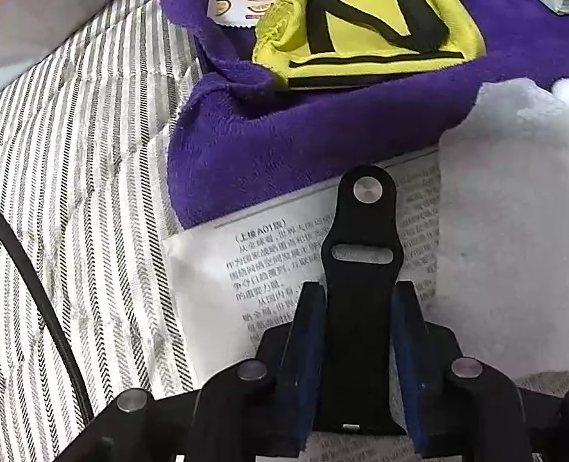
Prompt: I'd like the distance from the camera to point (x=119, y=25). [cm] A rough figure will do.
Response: 24 cm from the camera.

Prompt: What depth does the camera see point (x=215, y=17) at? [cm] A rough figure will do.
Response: About 20 cm.

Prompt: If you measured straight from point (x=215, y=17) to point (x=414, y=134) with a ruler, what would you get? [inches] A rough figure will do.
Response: Straight line: 5 in.

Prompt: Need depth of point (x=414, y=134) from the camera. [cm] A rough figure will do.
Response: 13 cm.

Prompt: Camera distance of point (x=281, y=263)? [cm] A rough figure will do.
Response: 13 cm from the camera.

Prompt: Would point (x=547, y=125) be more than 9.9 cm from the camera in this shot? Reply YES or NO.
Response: YES

